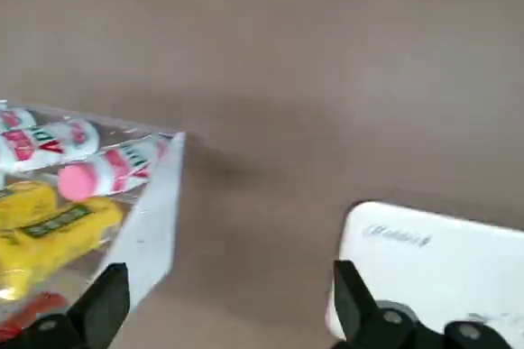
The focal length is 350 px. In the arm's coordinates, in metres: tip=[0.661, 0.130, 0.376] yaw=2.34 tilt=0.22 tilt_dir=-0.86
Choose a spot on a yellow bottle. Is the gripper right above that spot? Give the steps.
Yellow bottle: at (9, 261)
Spot straight below the gripper: (304, 152)
Offset right in the image ≈ -0.245 m
Offset up in the image ≈ -0.069 m
Image right, in the arm's axes = (cos(yaw), sin(yaw)) = (cos(2.34), sin(2.34)) = (-0.696, 0.718)
Image up, in the arm's axes = (-sin(yaw), cos(yaw)) = (-0.718, -0.696)
Move = offset right × image right + offset up × image up = -0.245 × (-0.696, 0.718) + (-0.069) × (-0.718, -0.696) = (0.220, -0.128) m
Target = tip + move = (0.661, 0.130) + (0.220, -0.128) = (0.881, 0.002) m
Length of the move = √(0.220² + (-0.128)²) = 0.255 m
Lined up (within 0.02 m)? 0.255 ≥ 0.02, so no
